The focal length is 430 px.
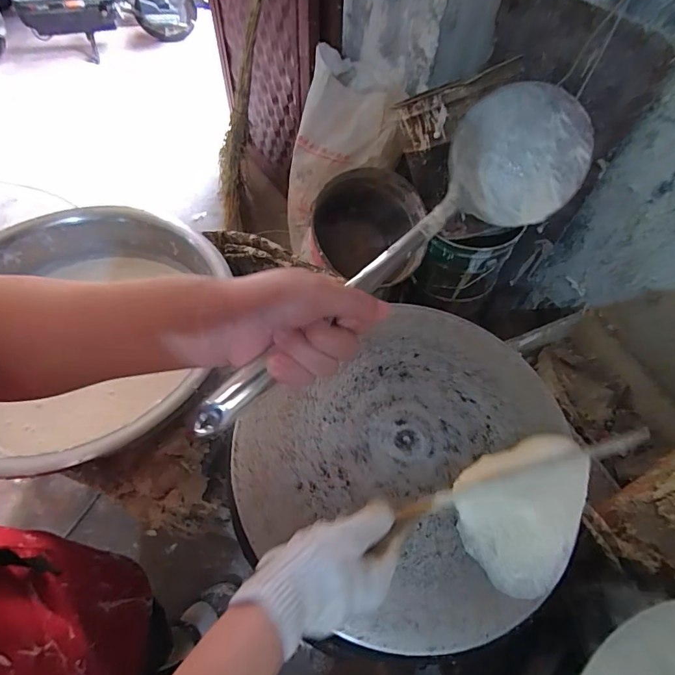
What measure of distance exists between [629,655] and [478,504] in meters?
0.169

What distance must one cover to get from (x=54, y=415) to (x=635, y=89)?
52.14 inches

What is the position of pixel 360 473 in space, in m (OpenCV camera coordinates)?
(0.025, 0.147, 0.468)

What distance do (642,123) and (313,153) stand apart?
852 millimetres

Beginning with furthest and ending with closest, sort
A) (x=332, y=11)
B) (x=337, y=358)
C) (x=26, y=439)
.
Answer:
(x=332, y=11) > (x=26, y=439) > (x=337, y=358)

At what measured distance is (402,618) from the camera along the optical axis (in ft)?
1.327

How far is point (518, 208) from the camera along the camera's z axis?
0.338 m

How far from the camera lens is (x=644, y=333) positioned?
123.4 cm

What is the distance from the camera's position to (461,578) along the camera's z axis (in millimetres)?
421

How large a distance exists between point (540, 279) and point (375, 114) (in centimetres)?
75.3

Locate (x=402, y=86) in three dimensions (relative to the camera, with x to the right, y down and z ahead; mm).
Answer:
(182, -700, 1211)

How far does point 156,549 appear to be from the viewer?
121.3 cm

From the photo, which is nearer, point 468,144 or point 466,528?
point 468,144

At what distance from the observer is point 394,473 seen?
466 mm

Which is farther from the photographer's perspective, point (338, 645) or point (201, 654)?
point (338, 645)

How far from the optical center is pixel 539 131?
31.2cm

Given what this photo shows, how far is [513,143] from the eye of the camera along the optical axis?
0.324 meters

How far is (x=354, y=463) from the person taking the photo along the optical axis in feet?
1.551

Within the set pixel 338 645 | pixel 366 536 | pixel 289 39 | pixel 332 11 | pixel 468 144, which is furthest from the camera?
pixel 289 39

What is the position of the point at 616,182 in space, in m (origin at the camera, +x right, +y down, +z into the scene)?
(0.688, -0.381, 1.071)

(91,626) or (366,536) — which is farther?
(91,626)

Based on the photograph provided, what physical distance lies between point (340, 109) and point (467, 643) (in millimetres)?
1316

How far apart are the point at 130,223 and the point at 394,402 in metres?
0.638
